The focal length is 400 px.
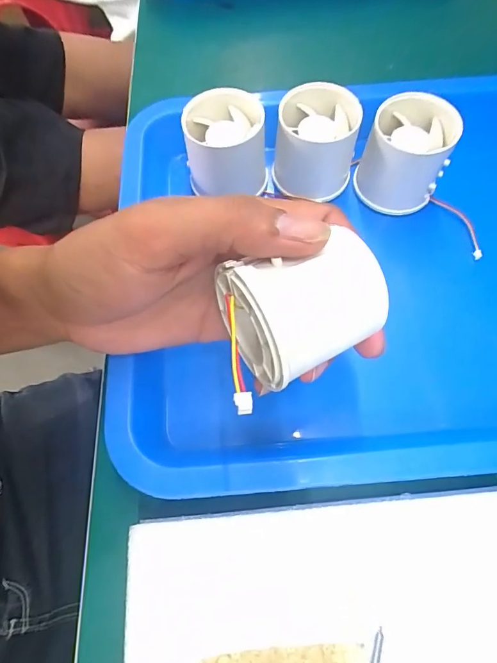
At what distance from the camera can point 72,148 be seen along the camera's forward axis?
57.6cm

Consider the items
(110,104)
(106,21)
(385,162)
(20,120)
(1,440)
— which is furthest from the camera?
(106,21)

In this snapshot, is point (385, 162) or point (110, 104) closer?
point (385, 162)

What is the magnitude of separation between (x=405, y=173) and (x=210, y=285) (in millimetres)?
162

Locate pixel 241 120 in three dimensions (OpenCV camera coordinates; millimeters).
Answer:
(-4, -139, 265)

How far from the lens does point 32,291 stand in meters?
0.174

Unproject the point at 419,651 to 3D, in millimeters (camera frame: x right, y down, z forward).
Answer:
(68, 128, 161)

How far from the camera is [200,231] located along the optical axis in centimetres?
14.2

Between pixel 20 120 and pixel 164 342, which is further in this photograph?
pixel 20 120

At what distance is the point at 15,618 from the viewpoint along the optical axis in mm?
321

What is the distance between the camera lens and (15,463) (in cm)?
37.6

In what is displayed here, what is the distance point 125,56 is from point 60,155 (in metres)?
0.318

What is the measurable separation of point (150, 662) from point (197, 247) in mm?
165

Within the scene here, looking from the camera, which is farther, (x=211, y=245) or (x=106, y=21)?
(x=106, y=21)

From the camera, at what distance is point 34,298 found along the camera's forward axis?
0.580 feet

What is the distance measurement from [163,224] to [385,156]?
0.580 ft

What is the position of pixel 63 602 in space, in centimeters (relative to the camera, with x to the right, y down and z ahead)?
(-15.9, 23.3, 34.6)

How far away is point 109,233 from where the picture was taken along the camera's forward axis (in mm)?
144

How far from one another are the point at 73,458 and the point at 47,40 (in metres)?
0.720

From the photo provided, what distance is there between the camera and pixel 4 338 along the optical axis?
0.230 metres

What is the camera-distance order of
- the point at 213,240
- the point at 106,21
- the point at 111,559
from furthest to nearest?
the point at 106,21 → the point at 111,559 → the point at 213,240

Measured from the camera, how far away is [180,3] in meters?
0.398

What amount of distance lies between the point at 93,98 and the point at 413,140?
28.69 inches
